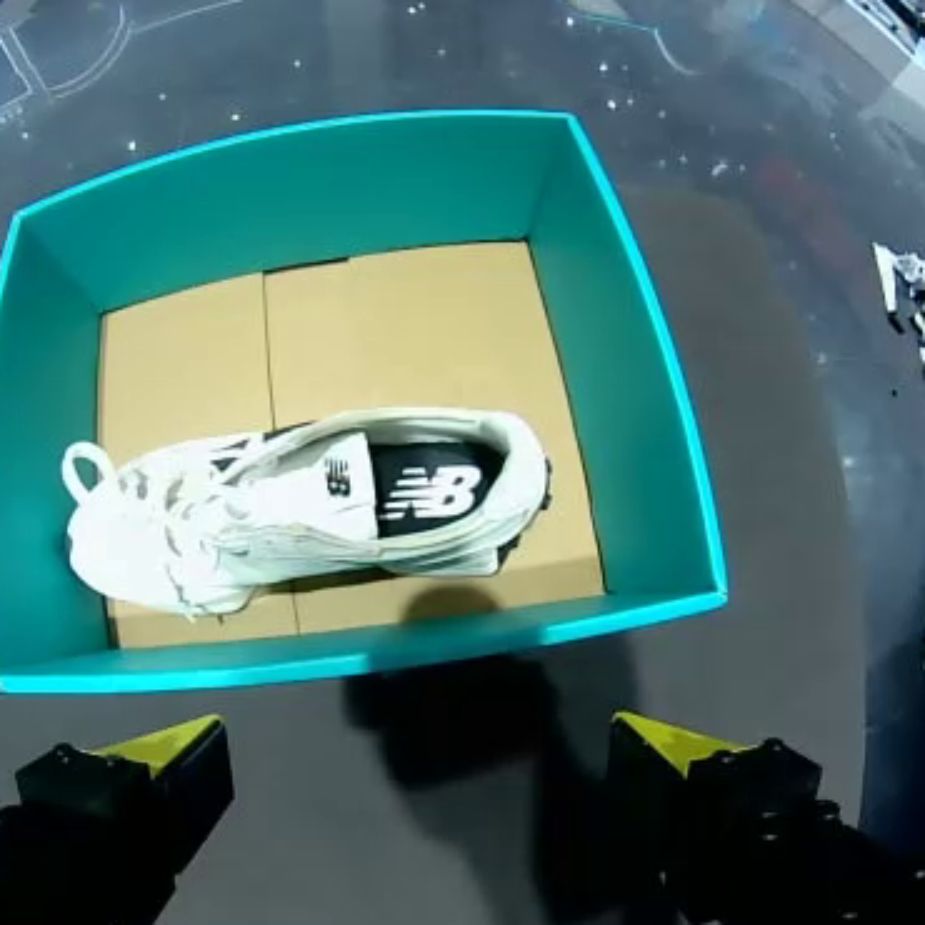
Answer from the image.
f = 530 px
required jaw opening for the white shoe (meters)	0.075
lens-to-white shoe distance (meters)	0.251
